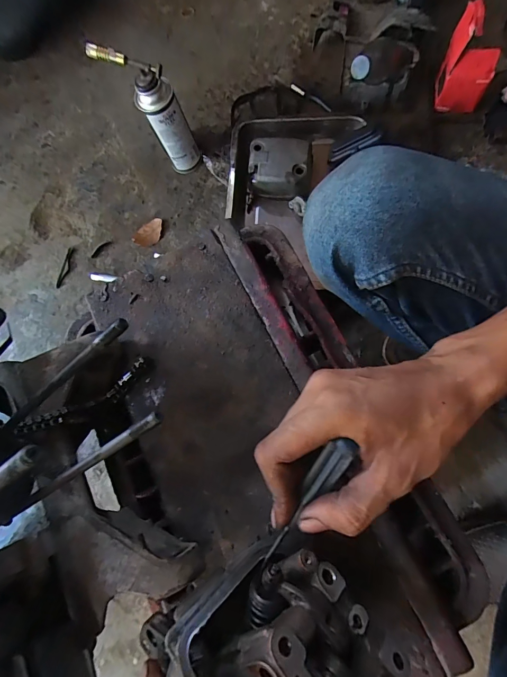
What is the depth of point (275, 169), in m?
0.612
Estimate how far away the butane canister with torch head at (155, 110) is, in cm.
62.7
